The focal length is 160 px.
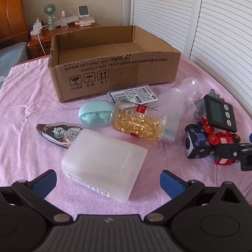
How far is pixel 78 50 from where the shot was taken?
414mm

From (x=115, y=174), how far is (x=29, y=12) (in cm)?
128.6

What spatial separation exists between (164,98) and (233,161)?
0.499ft

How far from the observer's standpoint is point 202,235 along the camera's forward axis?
0.045 meters

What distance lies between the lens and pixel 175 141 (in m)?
0.234

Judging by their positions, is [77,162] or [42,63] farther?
[42,63]

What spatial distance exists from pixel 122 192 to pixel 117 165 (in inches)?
1.11

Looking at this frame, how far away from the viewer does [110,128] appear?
9.54 inches

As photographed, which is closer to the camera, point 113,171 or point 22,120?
point 113,171

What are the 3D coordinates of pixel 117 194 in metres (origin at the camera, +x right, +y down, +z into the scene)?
(-0.007, 0.067, 0.146)

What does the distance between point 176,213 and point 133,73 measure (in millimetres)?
259

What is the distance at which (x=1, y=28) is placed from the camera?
656mm

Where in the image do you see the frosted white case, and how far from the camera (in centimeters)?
(104,163), 15.7 centimeters

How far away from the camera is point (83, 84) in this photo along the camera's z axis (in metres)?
0.264

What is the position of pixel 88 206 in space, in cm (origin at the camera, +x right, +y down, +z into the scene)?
(-4.1, 9.2, 16.2)

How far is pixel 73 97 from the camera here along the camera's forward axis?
275 millimetres

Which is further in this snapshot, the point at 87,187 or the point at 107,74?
the point at 107,74

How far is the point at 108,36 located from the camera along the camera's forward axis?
1.423 ft
